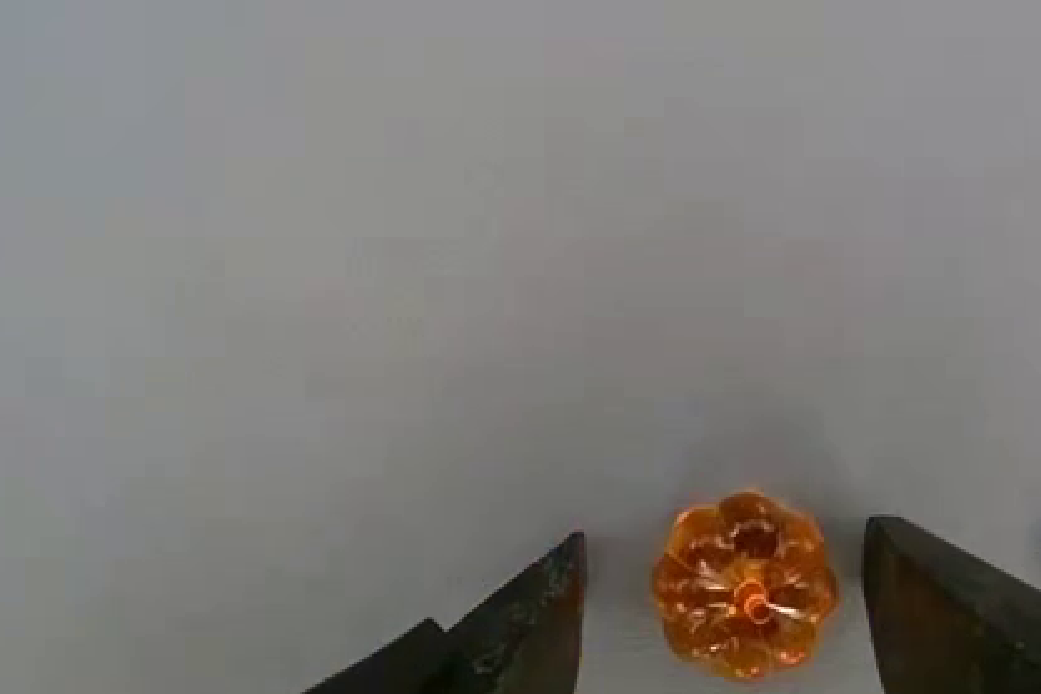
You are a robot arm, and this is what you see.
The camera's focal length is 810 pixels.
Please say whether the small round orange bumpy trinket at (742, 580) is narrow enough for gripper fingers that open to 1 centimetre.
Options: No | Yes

No

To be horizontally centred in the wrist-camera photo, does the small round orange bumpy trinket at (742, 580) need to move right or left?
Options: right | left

left

